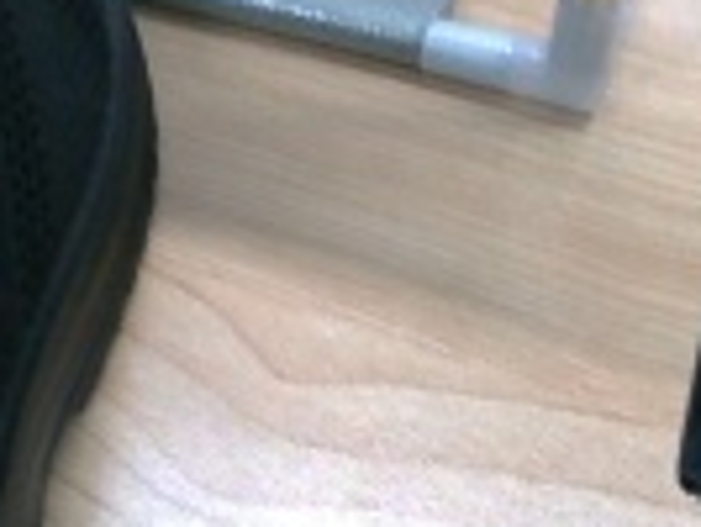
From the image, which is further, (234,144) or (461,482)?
(234,144)

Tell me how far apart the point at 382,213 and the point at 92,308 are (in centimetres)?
6.2

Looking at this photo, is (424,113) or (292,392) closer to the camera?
(292,392)

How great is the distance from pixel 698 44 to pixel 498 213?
6.0 centimetres

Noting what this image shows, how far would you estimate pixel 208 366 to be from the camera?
0.683 ft

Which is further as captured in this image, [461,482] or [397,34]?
[397,34]

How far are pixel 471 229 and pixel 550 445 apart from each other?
0.045m

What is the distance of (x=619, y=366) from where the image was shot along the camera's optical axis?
0.211m

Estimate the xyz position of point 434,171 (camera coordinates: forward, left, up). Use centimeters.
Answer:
(23.4, -1.5, 1.8)

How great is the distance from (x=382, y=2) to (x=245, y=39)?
30 millimetres

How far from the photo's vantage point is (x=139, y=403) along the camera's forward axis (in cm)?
20.3

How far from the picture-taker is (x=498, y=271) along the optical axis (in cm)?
22.1

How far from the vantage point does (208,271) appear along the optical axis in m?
0.219

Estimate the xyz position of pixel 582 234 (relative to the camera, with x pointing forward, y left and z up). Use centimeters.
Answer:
(22.7, -4.1, 0.6)

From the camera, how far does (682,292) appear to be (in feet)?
0.722

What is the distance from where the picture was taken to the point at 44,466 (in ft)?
0.606

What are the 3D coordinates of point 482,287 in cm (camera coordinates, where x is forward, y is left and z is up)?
(21.9, -2.2, -0.4)

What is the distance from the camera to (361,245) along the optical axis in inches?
8.81

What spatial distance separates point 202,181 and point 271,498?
6.9cm

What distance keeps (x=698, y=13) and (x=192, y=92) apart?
0.106 meters

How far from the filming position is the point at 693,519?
0.196 m
